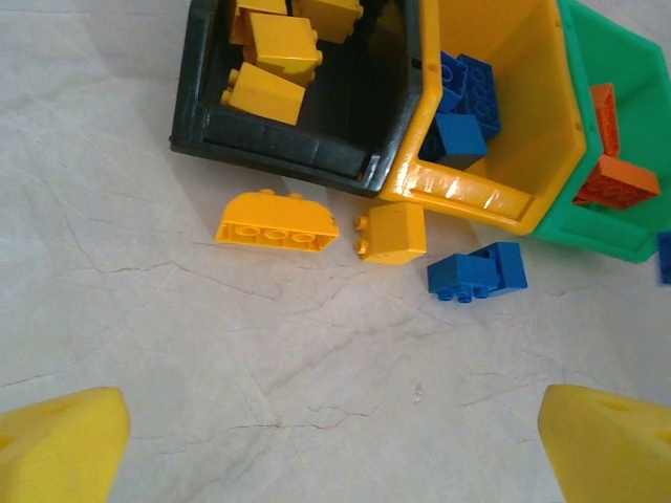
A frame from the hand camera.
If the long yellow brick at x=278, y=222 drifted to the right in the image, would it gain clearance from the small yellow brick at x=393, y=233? No
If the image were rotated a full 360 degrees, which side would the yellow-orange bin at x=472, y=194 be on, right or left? Right
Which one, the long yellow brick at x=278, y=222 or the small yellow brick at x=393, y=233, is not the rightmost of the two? The long yellow brick
